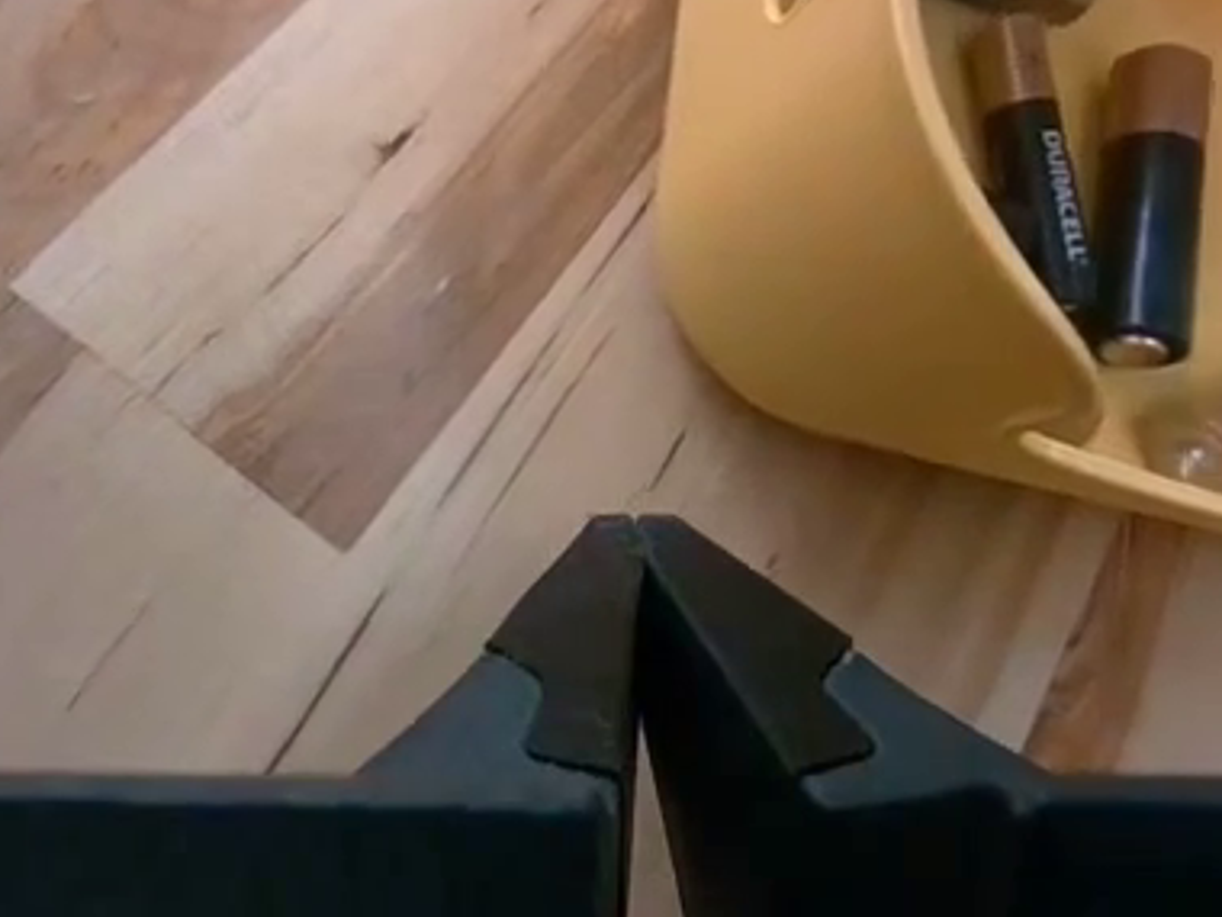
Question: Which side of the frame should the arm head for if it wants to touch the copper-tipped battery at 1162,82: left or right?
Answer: right

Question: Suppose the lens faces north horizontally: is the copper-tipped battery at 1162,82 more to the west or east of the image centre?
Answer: east

